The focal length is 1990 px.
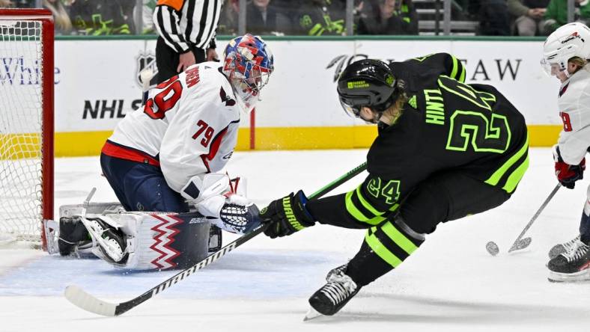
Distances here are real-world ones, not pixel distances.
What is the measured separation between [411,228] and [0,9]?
8.82 ft

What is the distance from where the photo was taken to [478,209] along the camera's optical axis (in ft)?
18.5

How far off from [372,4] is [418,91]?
9795mm

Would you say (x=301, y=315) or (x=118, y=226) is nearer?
(x=301, y=315)

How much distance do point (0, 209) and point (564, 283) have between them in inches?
124

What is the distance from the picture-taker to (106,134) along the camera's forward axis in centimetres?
1355

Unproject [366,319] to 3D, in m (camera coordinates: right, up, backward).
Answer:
(0.19, -0.42, -5.43)

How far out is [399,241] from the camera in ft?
17.4

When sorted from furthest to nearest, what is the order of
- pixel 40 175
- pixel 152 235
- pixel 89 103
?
pixel 89 103, pixel 40 175, pixel 152 235

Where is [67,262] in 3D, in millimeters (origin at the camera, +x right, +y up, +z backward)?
(-802, -342, -7035)

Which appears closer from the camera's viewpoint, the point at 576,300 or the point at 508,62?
the point at 576,300

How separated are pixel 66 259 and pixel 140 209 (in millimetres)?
351

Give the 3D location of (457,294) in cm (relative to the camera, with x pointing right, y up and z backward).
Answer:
(50, -40, -619)

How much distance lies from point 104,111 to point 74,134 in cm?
29

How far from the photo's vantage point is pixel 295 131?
47.9 feet

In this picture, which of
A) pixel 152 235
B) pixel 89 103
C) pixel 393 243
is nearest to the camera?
pixel 393 243

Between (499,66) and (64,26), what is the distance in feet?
11.7

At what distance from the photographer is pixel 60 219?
717 centimetres

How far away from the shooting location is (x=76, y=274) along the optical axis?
665 centimetres

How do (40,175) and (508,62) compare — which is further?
(508,62)

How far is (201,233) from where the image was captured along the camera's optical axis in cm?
683

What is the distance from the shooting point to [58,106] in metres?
13.1

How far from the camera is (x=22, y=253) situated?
7.37 meters
